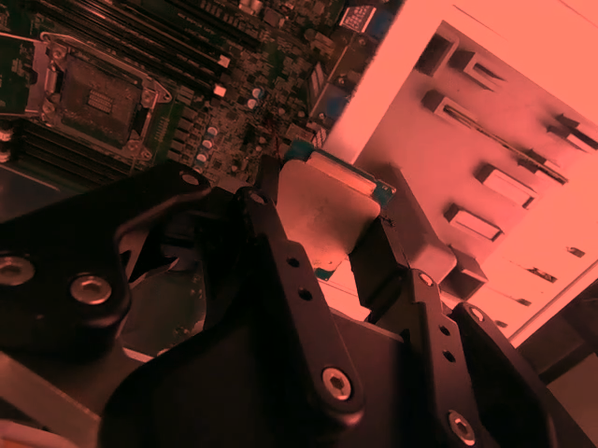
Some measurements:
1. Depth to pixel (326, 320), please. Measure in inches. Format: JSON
{"answer_in": 2.9}
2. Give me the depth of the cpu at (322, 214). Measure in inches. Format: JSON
{"answer_in": 5.7}
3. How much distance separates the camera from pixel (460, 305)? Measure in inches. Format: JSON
{"answer_in": 4.4}
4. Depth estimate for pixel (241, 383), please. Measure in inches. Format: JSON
{"answer_in": 2.5}
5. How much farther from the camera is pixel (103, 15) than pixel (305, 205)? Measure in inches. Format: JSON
{"answer_in": 5.0}
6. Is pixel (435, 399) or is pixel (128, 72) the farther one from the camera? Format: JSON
{"answer": "pixel (128, 72)"}
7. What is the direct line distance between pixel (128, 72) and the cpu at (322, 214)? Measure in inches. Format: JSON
{"answer_in": 9.2}
